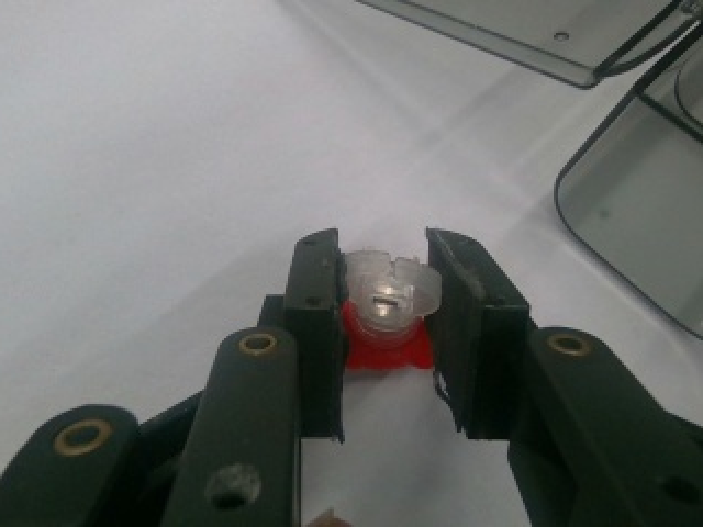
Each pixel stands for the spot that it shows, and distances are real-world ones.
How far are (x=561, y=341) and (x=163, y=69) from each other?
0.130 meters

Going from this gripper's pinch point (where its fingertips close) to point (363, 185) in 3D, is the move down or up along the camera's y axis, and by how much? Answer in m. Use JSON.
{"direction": "up", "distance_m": 0.023}

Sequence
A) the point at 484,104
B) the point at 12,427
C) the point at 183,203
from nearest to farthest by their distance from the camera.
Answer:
1. the point at 12,427
2. the point at 183,203
3. the point at 484,104

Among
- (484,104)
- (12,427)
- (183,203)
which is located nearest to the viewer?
(12,427)

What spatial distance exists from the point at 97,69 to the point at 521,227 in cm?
12.9

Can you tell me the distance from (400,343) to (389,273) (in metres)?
0.014

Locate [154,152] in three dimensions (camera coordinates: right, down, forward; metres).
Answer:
(-0.054, -0.030, 0.128)

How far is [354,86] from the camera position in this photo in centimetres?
14.3

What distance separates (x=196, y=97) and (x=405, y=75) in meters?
0.063

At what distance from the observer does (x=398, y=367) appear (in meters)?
0.097

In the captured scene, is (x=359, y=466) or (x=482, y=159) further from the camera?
(x=482, y=159)

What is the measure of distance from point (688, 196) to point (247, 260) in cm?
12.2

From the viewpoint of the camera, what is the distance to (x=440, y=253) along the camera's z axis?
97 mm

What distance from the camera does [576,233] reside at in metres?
0.127

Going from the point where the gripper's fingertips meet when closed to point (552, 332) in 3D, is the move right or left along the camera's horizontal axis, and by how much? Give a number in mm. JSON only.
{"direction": "right", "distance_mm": 25}

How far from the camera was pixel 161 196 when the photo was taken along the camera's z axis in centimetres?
12.3

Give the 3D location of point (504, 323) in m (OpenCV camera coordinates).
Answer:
(0.024, 0.010, 0.077)

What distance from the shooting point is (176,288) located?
0.374 ft

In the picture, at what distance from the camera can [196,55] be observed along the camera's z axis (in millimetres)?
142

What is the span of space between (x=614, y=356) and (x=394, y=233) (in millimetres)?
65

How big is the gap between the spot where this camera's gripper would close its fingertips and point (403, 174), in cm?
3.4

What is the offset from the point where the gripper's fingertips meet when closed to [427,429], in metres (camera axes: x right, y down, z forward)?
(0.011, 0.035, -0.005)

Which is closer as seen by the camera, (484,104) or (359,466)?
(359,466)

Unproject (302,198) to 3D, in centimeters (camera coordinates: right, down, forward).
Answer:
(-1.3, -1.7, 12.7)

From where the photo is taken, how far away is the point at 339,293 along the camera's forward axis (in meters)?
0.089

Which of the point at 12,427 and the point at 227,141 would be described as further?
the point at 227,141

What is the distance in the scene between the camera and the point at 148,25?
14.5 cm
